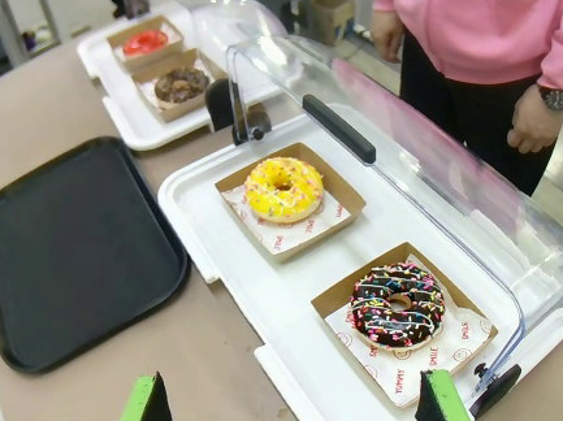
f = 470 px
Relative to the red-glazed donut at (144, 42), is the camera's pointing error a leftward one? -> No.
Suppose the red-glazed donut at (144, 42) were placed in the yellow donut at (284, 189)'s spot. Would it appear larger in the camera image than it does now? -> Yes.
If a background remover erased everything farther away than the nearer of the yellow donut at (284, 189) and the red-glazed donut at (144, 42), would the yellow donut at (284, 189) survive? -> Yes.
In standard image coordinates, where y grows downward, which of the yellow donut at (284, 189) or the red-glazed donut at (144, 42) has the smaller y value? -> The red-glazed donut.
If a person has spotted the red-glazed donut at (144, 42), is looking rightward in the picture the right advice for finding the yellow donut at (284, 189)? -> Yes.
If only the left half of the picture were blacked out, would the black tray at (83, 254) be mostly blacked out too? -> Yes.
